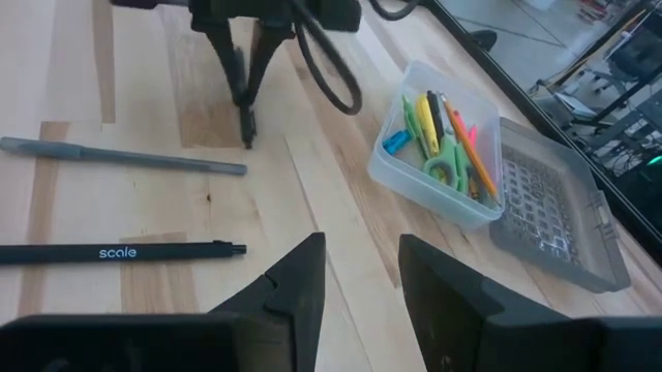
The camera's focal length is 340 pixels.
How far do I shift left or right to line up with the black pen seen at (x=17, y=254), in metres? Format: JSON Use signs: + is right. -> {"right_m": -0.176}
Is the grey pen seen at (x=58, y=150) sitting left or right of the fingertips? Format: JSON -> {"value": "left"}
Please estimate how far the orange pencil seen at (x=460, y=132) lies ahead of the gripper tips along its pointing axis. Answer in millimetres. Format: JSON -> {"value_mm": 289}
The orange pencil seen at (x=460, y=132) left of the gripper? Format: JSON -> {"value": false}
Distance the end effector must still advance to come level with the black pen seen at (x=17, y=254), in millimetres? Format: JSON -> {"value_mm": 55}
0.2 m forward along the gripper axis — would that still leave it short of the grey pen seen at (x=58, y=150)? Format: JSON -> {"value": false}
